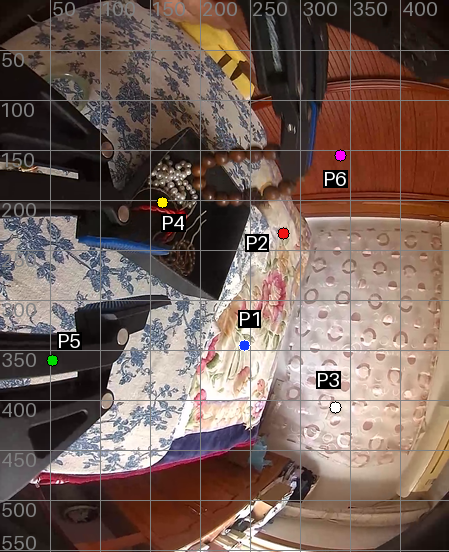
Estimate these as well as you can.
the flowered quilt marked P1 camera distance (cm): 92.1
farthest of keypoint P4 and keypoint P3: keypoint P3
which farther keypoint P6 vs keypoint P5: keypoint P6
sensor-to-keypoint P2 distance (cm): 110.9
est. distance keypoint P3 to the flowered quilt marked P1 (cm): 129.5
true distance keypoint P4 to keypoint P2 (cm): 100.4
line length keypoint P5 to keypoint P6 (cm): 121.1
